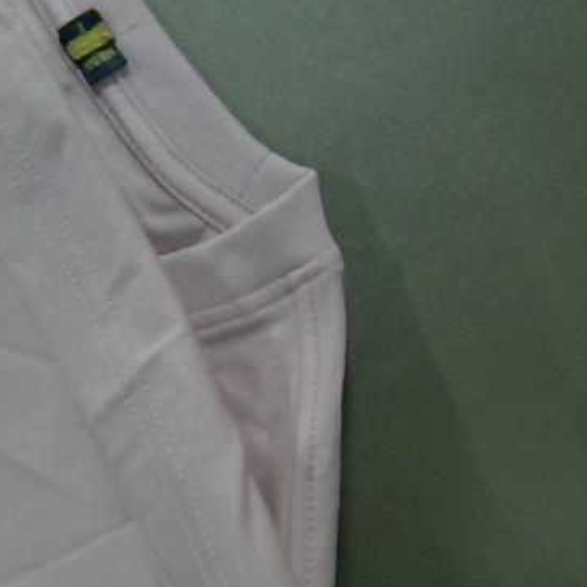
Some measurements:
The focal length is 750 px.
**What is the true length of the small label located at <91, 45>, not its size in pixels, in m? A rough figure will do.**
0.02 m

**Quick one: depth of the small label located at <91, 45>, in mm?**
190 mm

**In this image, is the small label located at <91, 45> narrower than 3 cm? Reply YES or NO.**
YES

